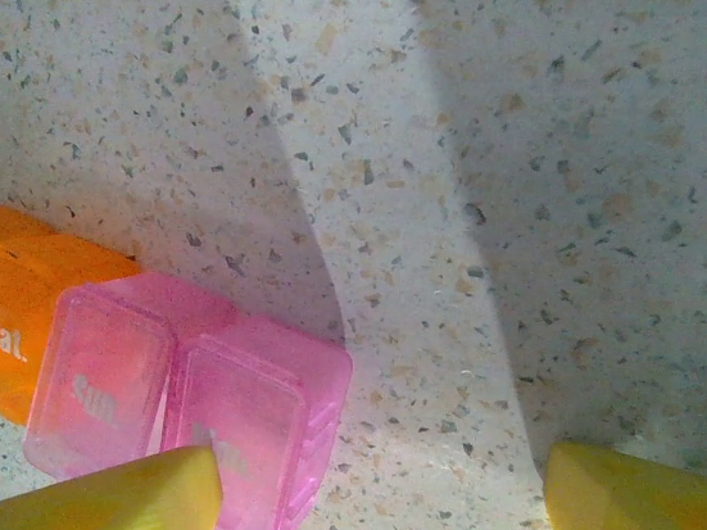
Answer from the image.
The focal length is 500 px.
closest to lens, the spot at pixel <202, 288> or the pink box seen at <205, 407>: The pink box seen at <205, 407>.
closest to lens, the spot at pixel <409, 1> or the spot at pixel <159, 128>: The spot at pixel <409, 1>.
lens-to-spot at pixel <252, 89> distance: 10.4 cm.
